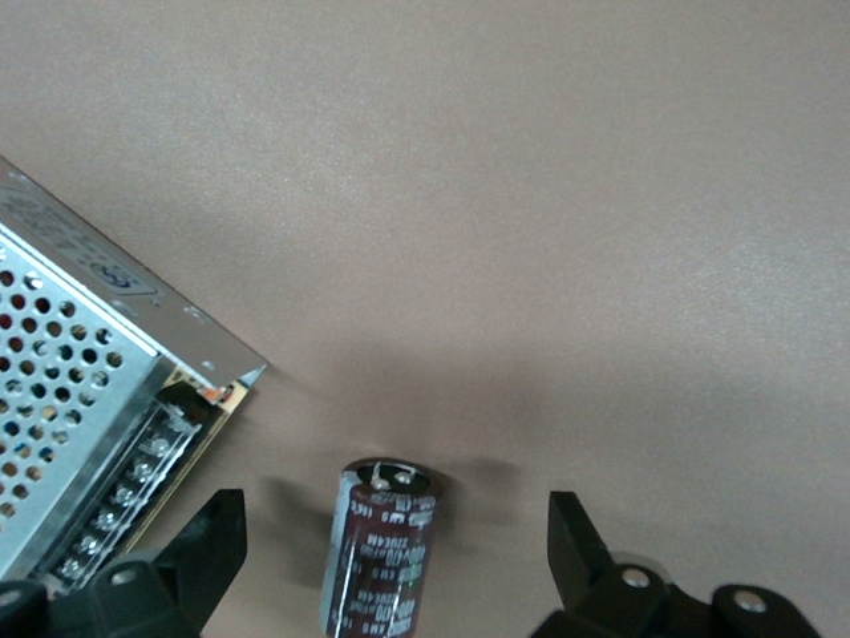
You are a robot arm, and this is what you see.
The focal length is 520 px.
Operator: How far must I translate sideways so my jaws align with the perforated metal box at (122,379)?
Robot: 6.3 centimetres left
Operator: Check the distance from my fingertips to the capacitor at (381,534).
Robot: 2.7 centimetres
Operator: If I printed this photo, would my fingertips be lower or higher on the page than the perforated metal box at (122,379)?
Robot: lower
